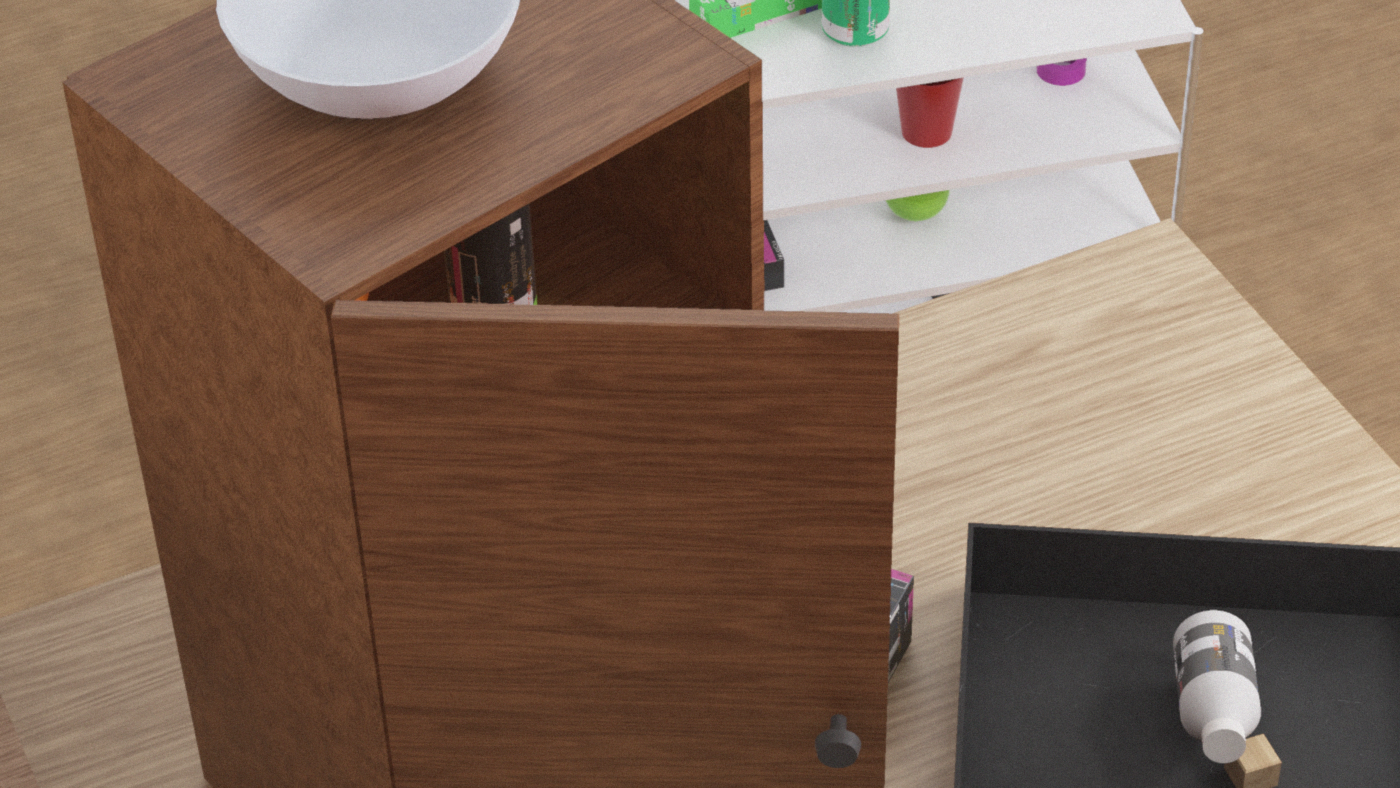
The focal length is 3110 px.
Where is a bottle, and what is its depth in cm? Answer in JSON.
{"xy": [1216, 683], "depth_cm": 220.2}
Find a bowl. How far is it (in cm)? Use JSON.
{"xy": [366, 49], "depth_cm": 183.7}
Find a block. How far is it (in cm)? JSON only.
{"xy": [1255, 765], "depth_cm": 221.4}
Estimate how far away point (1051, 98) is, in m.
3.217
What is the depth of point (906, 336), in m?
2.596
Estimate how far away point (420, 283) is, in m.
2.008
